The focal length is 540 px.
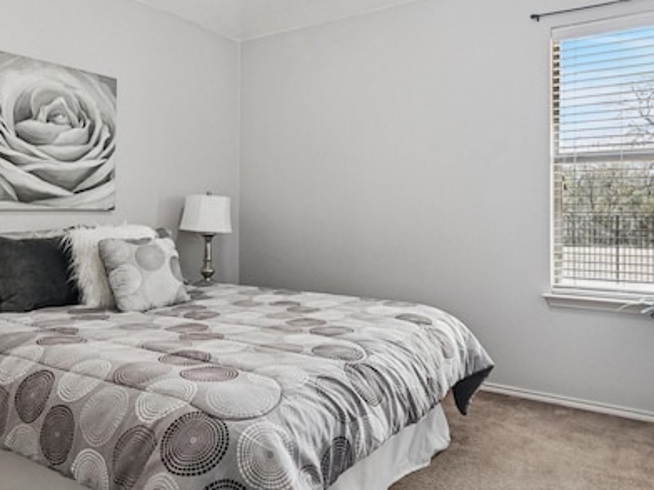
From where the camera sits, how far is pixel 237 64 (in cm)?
436

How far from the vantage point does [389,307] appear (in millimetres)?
2715

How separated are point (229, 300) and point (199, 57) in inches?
81.1

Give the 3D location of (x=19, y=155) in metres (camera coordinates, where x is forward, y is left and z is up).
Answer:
(2.92, 1.68, 0.49)

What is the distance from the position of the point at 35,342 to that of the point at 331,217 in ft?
7.82

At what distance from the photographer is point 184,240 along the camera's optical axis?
4.01m

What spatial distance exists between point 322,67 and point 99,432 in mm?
3139

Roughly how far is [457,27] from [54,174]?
8.62 feet

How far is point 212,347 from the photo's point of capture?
75.4 inches

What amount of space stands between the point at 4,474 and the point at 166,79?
270 cm

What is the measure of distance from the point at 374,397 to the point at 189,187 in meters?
2.66

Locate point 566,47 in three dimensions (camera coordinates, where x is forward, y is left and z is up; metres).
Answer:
(3.13, -1.41, 1.17)

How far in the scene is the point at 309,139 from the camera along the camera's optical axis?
4.06 meters

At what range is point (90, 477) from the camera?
147 centimetres

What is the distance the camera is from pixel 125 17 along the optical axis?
11.3 ft

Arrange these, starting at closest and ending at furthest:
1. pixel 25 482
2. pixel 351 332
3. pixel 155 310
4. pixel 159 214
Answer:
1. pixel 25 482
2. pixel 351 332
3. pixel 155 310
4. pixel 159 214

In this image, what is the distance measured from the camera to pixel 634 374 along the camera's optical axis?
2990mm

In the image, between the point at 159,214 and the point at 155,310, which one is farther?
the point at 159,214

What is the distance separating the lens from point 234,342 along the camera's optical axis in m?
2.01

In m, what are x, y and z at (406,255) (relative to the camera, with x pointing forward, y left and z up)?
(3.69, -0.54, -0.07)

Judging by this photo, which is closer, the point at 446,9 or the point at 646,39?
the point at 646,39

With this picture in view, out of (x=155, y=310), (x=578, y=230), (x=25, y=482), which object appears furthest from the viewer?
(x=578, y=230)

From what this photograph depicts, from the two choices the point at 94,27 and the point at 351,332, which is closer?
the point at 351,332
